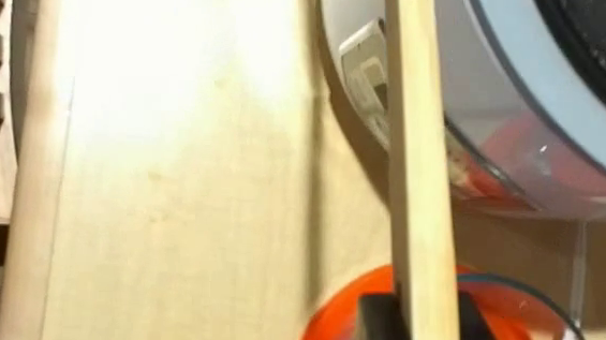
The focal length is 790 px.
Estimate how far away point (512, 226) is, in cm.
50.8
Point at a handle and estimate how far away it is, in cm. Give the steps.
Pixel: (418, 128)
Endpoints: (392, 133), (446, 129)
Span in the image = √((446 - 392)² + (133 - 129)²) = 54 px
True span ≈ 1.1 cm
Distance = focal length · true span / span in the image = 790 · 1.1 / 54 = 16.1 cm
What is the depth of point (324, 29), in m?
0.474
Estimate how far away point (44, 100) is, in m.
0.448
